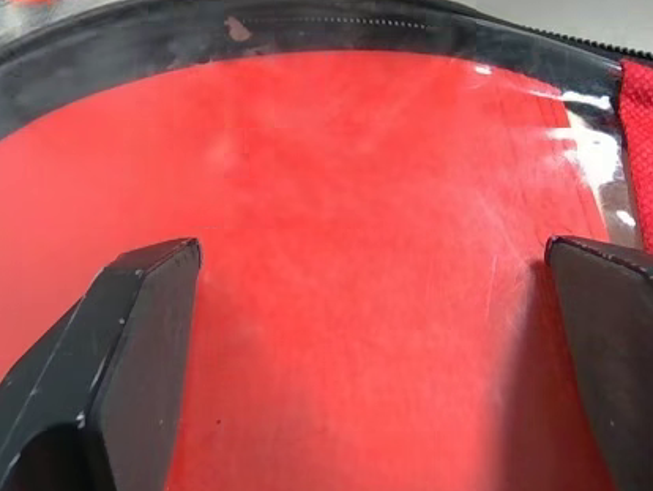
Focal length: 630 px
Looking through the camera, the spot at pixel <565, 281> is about 3.9 inches away.
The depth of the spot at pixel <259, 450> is 3.7 inches.
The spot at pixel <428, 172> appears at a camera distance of 4.7 inches.
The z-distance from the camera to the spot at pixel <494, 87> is 5.0 inches.
